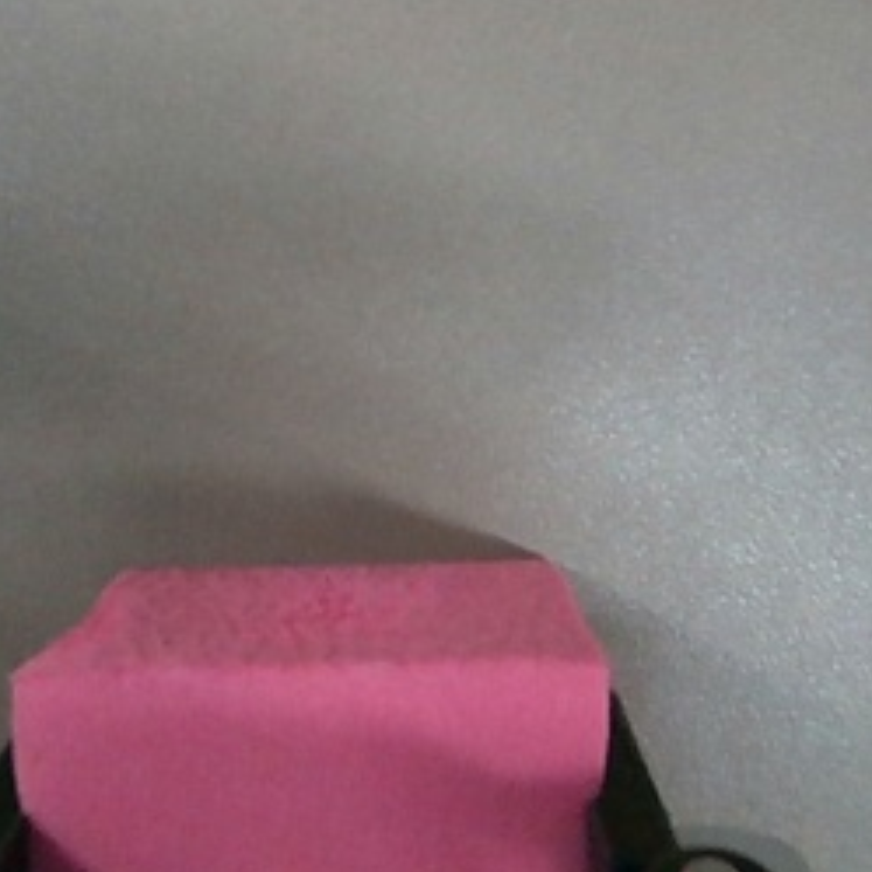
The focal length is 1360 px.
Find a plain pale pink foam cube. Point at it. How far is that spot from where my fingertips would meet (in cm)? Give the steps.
Where the fingertips would meet: at (328, 747), depth ~ 16.4 cm
Plain pale pink foam cube: at (313, 782), depth ~ 13.1 cm
Forward = object depth - fingertip depth = 13.1 - 16.4 = -3.3 cm
Right of the fingertips ~ 0.1 cm
Down from the fingertips ~ -0.9 cm
Distance = sqrt(forward**2 + right**2 + down**2) = sqrt((-3.3)**2 + 0.1**2 + (-0.9)**2) = 3.4 cm
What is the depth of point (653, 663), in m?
0.19
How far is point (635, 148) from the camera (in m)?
0.19
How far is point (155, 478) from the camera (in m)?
0.19
